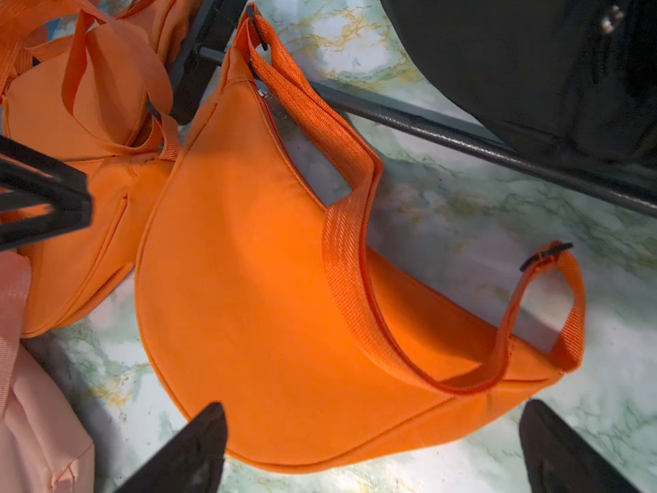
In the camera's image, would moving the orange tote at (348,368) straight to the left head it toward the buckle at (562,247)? no
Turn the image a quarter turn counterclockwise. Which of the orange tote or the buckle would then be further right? the orange tote
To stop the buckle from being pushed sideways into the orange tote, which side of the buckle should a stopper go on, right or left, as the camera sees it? left
